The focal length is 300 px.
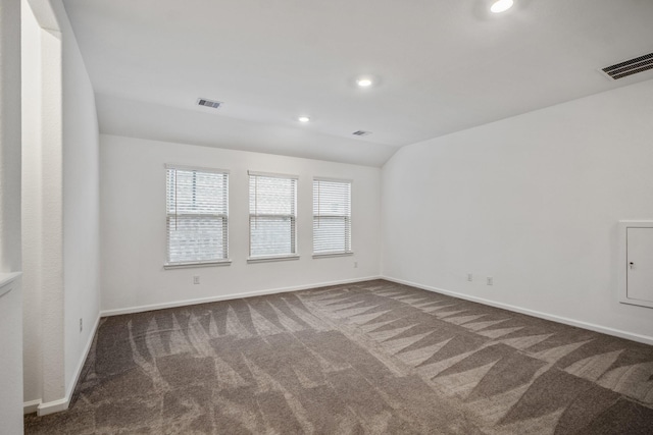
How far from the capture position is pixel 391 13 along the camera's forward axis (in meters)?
2.10

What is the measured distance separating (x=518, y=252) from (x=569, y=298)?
0.76m

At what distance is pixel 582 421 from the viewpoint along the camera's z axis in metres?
1.93

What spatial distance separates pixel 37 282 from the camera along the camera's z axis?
6.59 ft

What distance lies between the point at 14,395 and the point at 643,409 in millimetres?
3590

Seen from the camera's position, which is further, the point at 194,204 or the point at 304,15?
the point at 194,204

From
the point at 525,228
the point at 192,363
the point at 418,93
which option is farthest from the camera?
the point at 525,228

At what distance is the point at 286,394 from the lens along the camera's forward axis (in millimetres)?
2232

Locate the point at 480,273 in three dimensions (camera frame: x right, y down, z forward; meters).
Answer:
(2.31, 0.84, 4.57)

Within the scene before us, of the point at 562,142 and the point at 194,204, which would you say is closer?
the point at 562,142

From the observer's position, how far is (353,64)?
2.79m

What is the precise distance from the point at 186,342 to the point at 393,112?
3.69 metres

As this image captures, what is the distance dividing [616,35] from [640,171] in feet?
5.29

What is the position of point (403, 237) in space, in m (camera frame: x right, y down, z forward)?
(1.49, 0.39, 5.86)

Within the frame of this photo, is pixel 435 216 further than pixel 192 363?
Yes

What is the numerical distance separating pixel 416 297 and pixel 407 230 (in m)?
1.39

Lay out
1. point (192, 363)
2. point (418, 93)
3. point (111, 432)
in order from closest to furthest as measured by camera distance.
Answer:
point (111, 432)
point (192, 363)
point (418, 93)

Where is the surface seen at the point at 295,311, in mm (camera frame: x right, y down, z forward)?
(-431, 1300, 4203)

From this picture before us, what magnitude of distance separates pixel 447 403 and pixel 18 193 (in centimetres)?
273

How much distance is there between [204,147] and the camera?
15.2 feet

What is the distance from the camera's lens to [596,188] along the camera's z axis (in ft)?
11.3

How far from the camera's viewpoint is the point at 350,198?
6051 millimetres

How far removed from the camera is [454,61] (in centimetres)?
273
